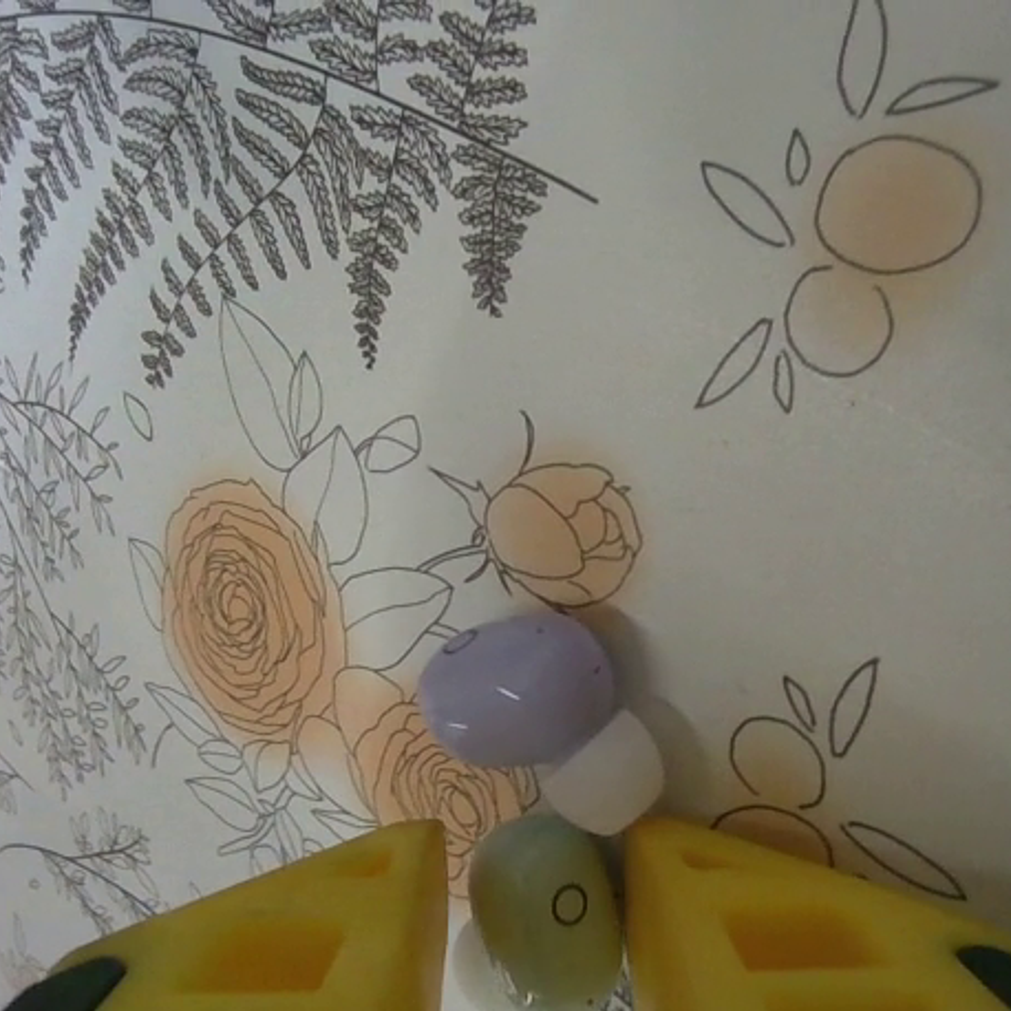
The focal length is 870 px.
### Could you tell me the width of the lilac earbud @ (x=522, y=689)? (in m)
0.015 m

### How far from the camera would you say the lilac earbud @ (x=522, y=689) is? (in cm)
8.5 cm

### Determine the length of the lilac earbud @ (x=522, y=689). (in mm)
26 mm

